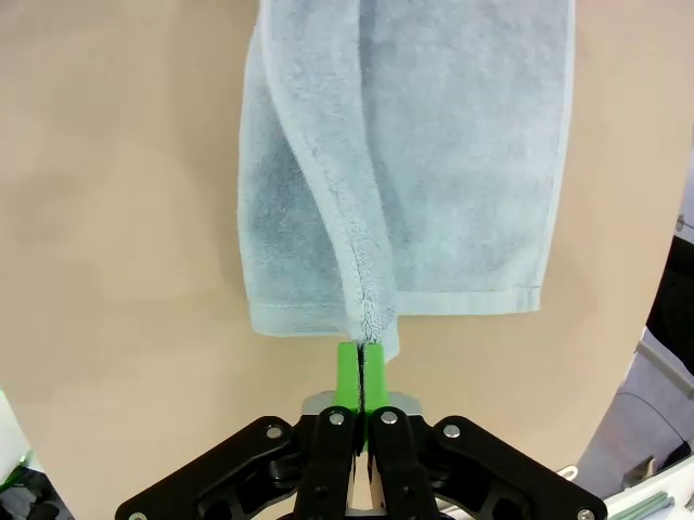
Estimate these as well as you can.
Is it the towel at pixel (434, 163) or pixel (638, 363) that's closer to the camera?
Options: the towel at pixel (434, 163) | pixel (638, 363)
the towel at pixel (434, 163)
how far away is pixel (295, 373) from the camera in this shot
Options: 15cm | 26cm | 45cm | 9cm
26cm
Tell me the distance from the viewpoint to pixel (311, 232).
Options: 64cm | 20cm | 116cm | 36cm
20cm
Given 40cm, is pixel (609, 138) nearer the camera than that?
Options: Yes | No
Yes
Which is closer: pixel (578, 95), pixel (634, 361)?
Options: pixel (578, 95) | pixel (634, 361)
pixel (578, 95)
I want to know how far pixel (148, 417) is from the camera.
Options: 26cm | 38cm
26cm
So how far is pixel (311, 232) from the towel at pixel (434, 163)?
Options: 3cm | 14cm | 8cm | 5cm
8cm
